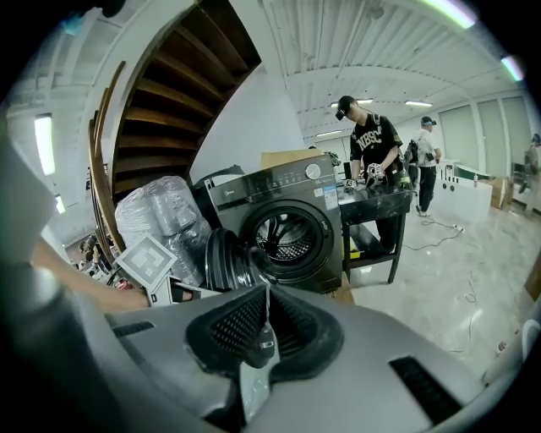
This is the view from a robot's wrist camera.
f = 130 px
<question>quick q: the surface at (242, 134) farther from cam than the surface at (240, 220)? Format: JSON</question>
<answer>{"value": true}</answer>
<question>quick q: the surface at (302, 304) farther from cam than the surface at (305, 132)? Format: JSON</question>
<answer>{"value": false}</answer>
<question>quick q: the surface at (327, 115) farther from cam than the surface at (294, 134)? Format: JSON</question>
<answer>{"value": true}</answer>
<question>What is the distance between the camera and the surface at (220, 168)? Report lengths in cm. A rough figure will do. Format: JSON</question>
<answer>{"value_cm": 173}</answer>
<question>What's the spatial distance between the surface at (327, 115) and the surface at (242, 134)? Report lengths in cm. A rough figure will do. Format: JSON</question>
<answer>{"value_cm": 377}</answer>
